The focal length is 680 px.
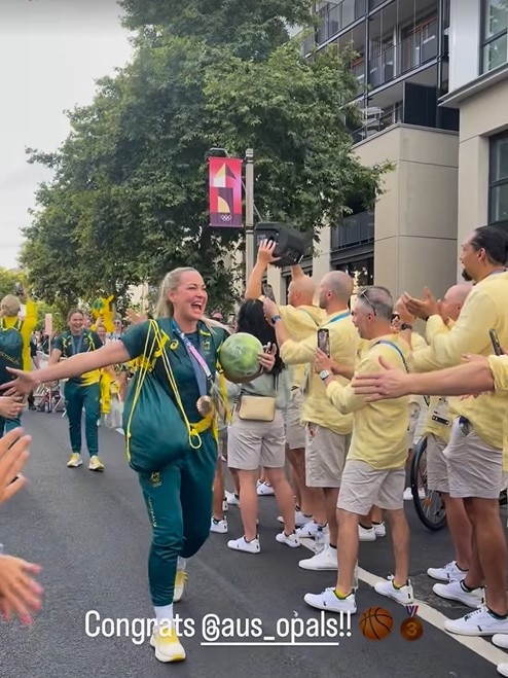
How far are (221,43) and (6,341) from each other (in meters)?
12.2

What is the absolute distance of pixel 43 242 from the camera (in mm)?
28422

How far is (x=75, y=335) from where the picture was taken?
8148 millimetres

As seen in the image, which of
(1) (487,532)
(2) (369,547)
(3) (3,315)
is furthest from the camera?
(3) (3,315)

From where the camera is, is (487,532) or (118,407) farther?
(118,407)

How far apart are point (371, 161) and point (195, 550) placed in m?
20.5

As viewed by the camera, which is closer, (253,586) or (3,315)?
(253,586)

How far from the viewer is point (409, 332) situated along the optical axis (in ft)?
16.8

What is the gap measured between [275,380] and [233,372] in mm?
1423

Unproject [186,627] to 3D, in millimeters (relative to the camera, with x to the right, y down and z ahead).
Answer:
(-382, 1633, 3867)

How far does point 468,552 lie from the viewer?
180 inches

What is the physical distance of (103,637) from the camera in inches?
147

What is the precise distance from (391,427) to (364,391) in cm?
138

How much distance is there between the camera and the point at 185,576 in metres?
4.33

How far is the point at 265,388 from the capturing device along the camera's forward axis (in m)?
5.18

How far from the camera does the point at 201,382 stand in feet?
12.1

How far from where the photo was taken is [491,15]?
54.5 feet

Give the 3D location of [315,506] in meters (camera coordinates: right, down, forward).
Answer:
(0.51, 1.39, 5.66)

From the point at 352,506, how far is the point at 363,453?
32 centimetres

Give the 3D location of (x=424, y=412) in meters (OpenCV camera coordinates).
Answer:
(2.94, 1.26, 11.80)

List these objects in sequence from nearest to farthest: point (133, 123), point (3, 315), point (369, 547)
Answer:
point (369, 547), point (3, 315), point (133, 123)

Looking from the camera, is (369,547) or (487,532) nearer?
(487,532)

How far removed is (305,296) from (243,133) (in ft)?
36.3
